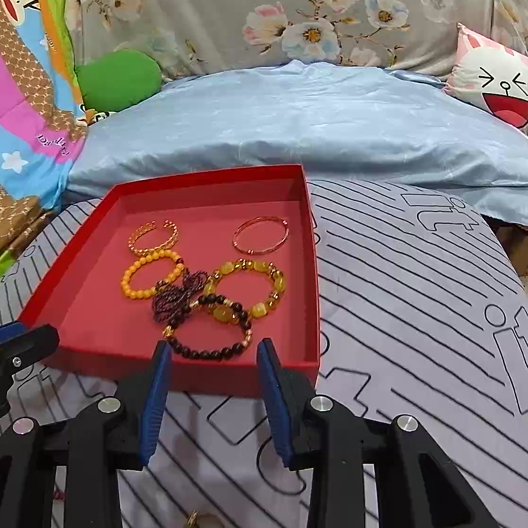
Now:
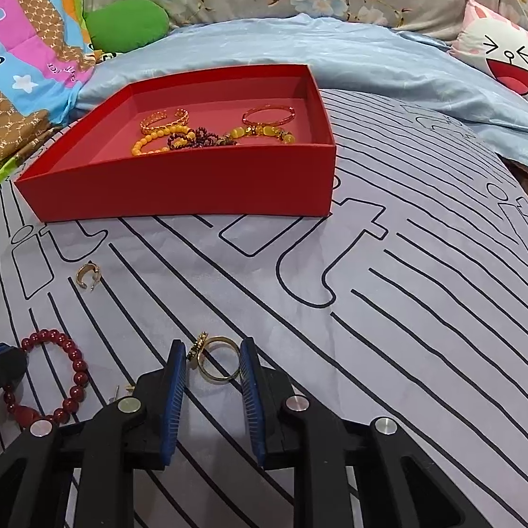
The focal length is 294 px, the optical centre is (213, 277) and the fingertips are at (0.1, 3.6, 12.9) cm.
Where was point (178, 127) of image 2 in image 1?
[167, 252]
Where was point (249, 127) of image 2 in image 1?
[239, 258]
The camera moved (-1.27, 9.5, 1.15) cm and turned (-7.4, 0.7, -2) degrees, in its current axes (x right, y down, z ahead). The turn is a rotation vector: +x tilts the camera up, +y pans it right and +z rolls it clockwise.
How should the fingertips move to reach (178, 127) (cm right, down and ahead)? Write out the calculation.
Match in image 1: (167, 252)
Lens distortion: too large to triangulate
Depth ≈ 28.5 cm
Right of the camera ≈ -3.8 cm
Down from the camera ≈ -16.1 cm
From the fingertips = (right, down, depth) − fingertips = (-3.8, -16.1, 28.5) − (0.1, 3.6, 12.9) = (-3.9, -19.7, 15.6) cm
Between the fingers? no
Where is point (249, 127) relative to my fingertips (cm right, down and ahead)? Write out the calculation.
Match in image 1: (239, 258)
Lens distortion: too large to triangulate
Depth ≈ 25.3 cm
Right of the camera ≈ 3.4 cm
Down from the camera ≈ -14.4 cm
From the fingertips = (right, down, depth) − fingertips = (3.4, -14.4, 25.3) − (0.1, 3.6, 12.9) = (3.3, -18.0, 12.4) cm
Between the fingers? no
